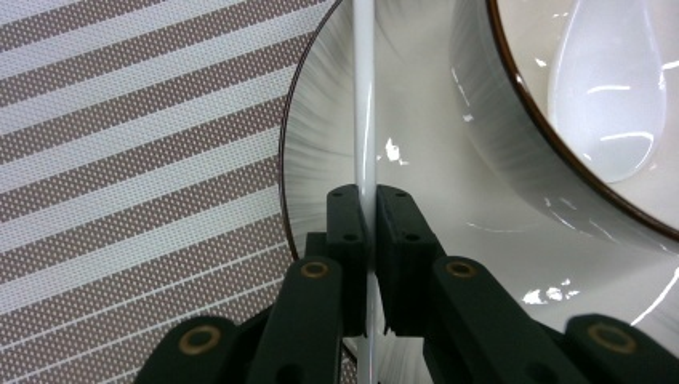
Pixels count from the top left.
<question>how far apart the white bowl at (513, 103) and the white plate at (321, 160)
A rough figure will do.</question>
<answer>approximately 0.07m</answer>
<question>How far away does the white spoon at (609, 88) sit from the point where this was shot? A rough figure will do.</question>
<answer>approximately 0.11m</answer>
<question>How far is the white plate at (321, 160) from me, looking through this camera? A rough figure will do.</question>
<answer>approximately 0.13m</answer>
<question>Tell me how far into the scene point (162, 170) sits, measured from the camera. A rough figure will do.</question>
<answer>approximately 0.14m</answer>
<question>From where this photo was taken, how far away is the white bowl at (513, 103)? A rough figure will do.</question>
<answer>approximately 0.07m</answer>
<question>Measure how much further back point (269, 79) is relative to point (554, 164). A rough figure will do.</question>
<answer>approximately 0.07m</answer>
<question>Pick the farther one: point (333, 216) or point (45, 213).</question>
<answer>point (45, 213)</answer>
<question>Give the depth of point (596, 148) relative to the camera. A rough figure will do.</question>
<answer>approximately 0.12m</answer>
